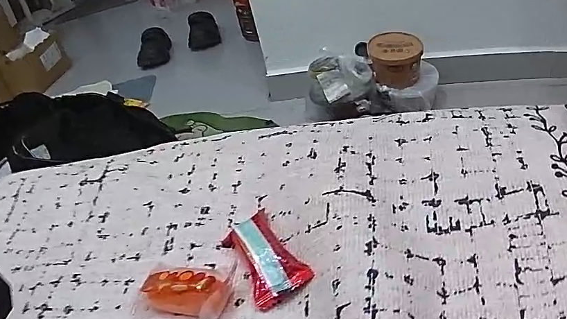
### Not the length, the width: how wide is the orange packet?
28 mm

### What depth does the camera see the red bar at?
281 mm

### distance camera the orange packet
278 mm

